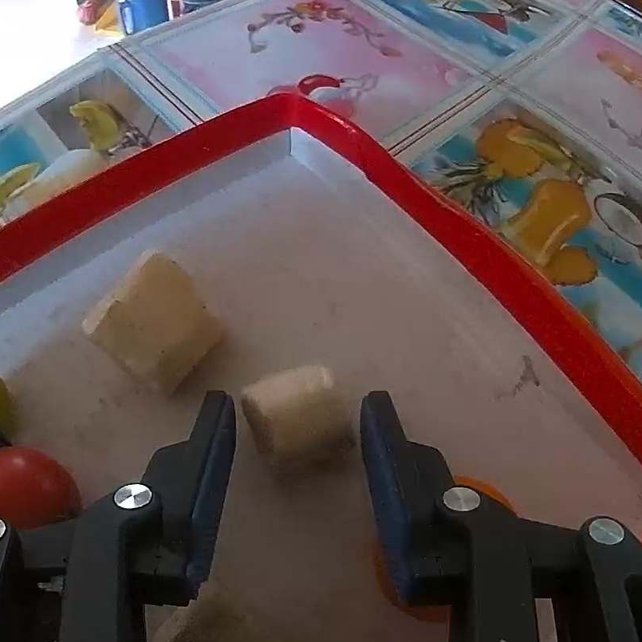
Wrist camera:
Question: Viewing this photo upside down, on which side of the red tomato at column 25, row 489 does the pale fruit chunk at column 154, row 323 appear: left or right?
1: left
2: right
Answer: 1: left

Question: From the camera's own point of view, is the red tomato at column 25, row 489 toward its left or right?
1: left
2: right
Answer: 1: left

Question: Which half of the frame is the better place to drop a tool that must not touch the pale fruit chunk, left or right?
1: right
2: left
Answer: 1: right

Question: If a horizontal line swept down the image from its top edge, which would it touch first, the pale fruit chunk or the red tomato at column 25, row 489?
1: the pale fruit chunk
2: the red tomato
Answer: 1: the pale fruit chunk

